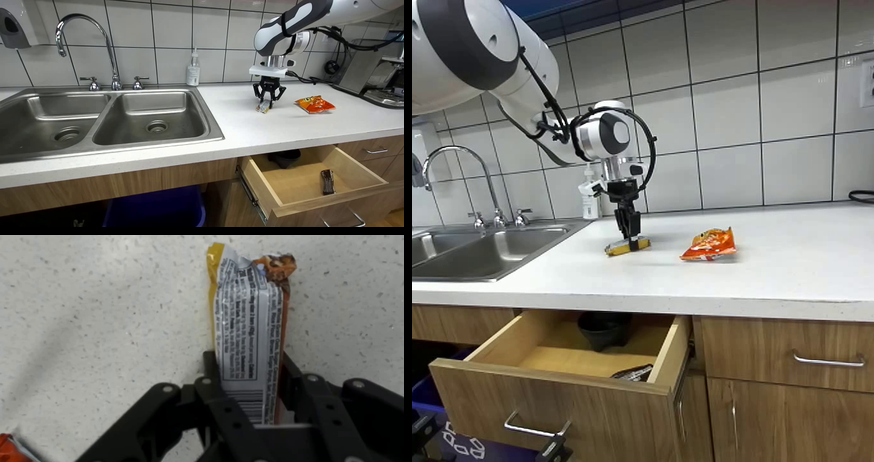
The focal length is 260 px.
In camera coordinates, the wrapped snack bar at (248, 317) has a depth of thirteen centimetres.
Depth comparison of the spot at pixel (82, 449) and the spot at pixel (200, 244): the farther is the spot at pixel (82, 449).
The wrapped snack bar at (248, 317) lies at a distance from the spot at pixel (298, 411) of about five centimetres.
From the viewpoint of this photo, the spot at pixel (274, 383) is fifteen centimetres away.
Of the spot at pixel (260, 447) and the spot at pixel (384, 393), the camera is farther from the spot at pixel (384, 393).
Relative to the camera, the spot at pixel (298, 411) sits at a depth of thirteen centimetres.
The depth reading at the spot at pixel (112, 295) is seventeen centimetres.
